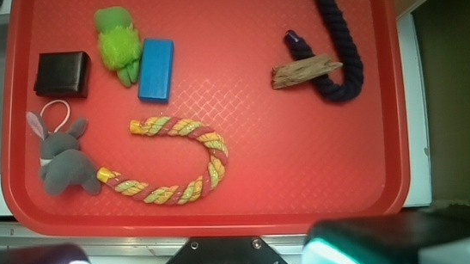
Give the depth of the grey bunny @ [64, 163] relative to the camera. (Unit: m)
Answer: 0.244
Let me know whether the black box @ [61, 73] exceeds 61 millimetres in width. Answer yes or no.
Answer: No
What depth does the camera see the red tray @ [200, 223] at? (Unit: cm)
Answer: 26.2
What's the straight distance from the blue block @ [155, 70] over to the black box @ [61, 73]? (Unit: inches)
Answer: 3.5
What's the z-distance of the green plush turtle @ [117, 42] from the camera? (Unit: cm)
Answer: 25.5
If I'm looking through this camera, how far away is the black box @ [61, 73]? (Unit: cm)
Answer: 26.1
